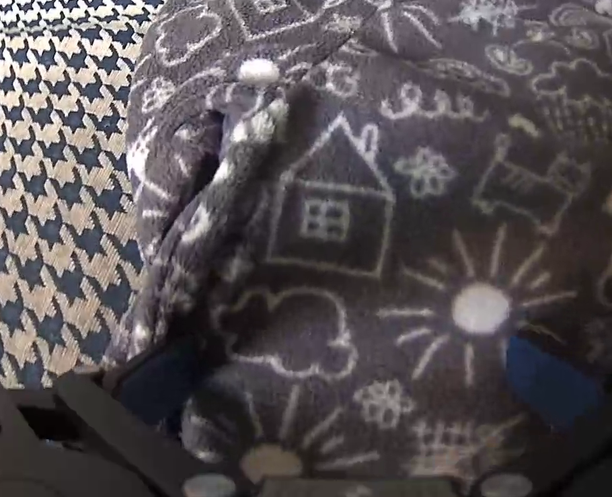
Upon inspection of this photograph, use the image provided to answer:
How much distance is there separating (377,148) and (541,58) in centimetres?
8.3

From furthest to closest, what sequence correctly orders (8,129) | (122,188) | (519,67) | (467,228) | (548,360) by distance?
(8,129) > (122,188) > (519,67) > (467,228) > (548,360)

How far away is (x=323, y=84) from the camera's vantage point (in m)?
0.153

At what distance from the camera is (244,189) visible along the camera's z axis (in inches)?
5.55

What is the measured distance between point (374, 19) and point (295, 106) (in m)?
0.059

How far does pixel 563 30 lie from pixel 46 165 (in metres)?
0.254

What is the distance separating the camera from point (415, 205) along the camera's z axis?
145 millimetres

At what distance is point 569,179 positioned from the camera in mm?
144

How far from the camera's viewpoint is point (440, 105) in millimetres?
151

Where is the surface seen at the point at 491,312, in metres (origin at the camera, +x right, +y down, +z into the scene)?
(0.052, 0.019, 0.135)

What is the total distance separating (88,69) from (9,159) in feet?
0.232

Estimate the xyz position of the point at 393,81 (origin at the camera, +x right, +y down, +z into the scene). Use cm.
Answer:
(2.8, -5.4, 15.4)

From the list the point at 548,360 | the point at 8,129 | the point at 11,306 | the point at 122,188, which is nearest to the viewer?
the point at 548,360

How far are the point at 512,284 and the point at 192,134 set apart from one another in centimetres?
10.6

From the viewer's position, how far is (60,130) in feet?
0.797

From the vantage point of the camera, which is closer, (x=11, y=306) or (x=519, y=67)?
(x=519, y=67)

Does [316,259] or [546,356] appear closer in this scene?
[546,356]

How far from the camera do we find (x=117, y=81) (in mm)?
257

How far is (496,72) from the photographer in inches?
6.57

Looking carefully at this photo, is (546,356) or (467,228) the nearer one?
(546,356)

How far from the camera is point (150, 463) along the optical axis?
6.9 cm

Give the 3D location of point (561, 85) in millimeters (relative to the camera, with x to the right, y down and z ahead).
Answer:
(94, -60, 161)

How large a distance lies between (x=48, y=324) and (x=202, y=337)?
0.094 meters
